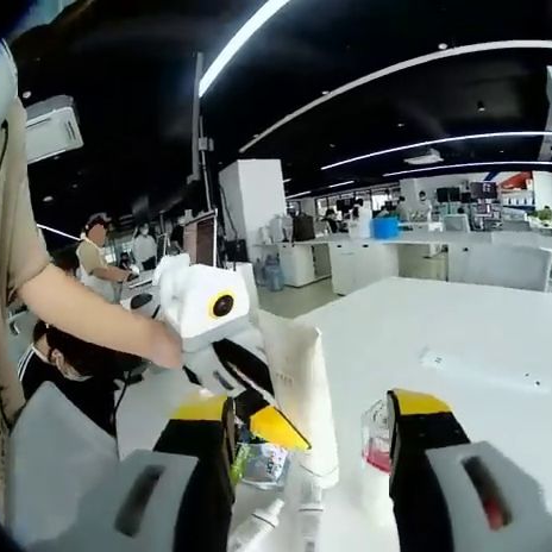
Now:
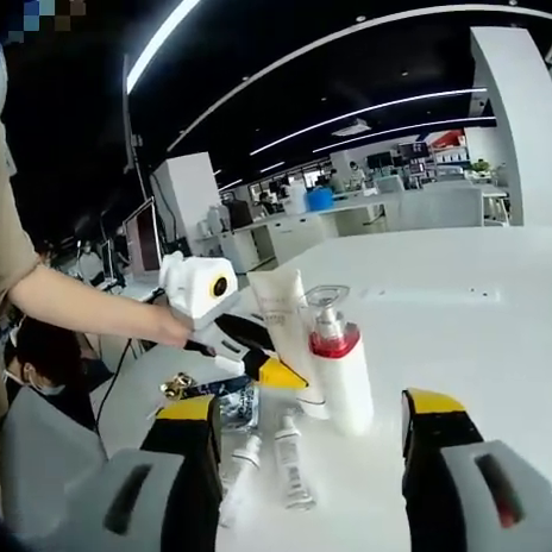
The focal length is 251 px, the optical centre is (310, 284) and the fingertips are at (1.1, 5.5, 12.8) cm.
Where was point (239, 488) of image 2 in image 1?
[254, 547]
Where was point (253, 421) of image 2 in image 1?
[280, 482]
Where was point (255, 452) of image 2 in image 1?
[275, 515]
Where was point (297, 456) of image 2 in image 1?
[317, 531]
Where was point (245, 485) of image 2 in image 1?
[260, 546]
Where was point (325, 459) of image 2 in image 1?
[345, 539]
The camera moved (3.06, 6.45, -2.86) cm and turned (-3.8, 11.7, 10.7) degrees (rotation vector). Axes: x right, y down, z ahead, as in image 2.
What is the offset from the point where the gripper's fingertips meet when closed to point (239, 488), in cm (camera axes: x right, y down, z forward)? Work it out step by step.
In image 1: (254, 547)
Lens distortion: too large to triangulate
Estimated depth ≈ 17.3 cm
Right of the camera ≈ -6.8 cm
Down from the camera ≈ 19.6 cm
From the fingertips = (right, down, depth) − fingertips = (-6.8, 19.6, 17.3) − (1.1, 5.5, 12.8) = (-7.9, 14.1, 4.5) cm
Between the fingers? no
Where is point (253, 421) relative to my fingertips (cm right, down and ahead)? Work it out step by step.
In image 1: (280, 482)
Lens distortion: too large to triangulate
Estimated depth ≈ 28.4 cm
Right of the camera ≈ -7.4 cm
Down from the camera ≈ 17.9 cm
From the fingertips = (right, down, depth) − fingertips = (-7.4, 17.9, 28.4) − (1.1, 5.5, 12.8) = (-8.5, 12.4, 15.6) cm
Between the fingers? no
